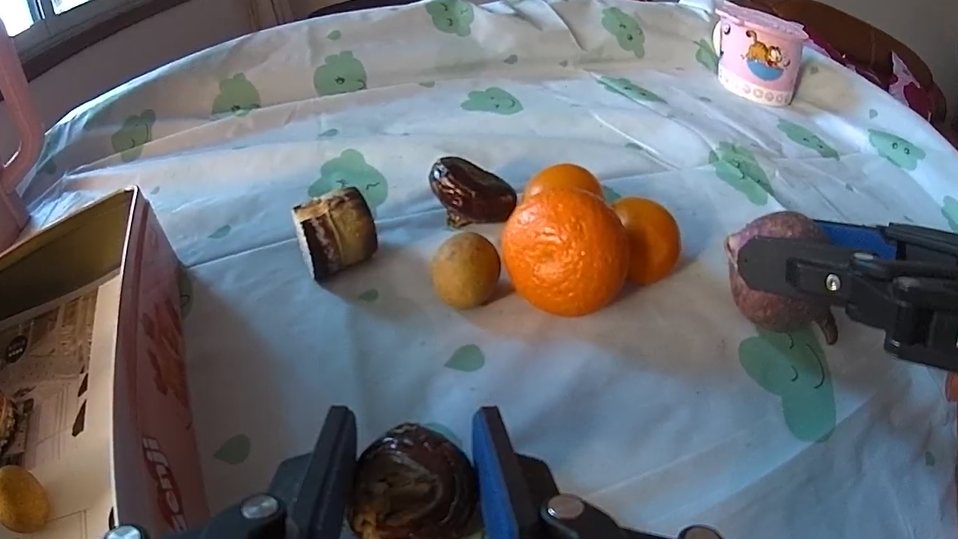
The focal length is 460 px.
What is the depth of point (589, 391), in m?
0.14
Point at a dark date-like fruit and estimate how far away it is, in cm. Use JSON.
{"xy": [474, 195], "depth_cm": 19.2}
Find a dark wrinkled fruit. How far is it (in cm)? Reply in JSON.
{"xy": [411, 511], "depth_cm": 10.0}
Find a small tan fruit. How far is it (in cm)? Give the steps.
Location: (465, 266)
Opposite edges: (465, 232), (465, 309)
Apparent span = 309 - 232 = 77 px
Actual span: about 2.8 cm
Distance from the camera = focal length * actual span / apparent span = 460 * 2.8 / 77 = 16.7 cm
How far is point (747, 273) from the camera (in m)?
0.13
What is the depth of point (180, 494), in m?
0.11
